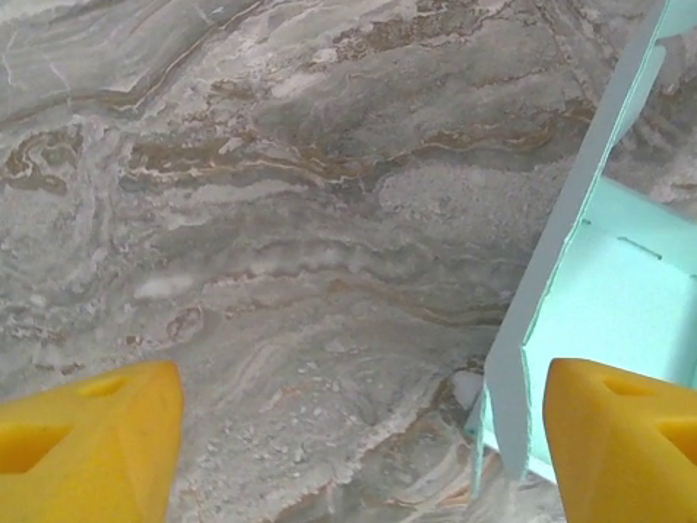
Query: From the point of view of a person staring straight into this camera, is the paper box @ [630, 287] toward their left or right?
Result: Left.
Query: Pulling the paper box @ [630, 287] toward the side edge of the photo it's farthest from: left or right?
Result: Left.
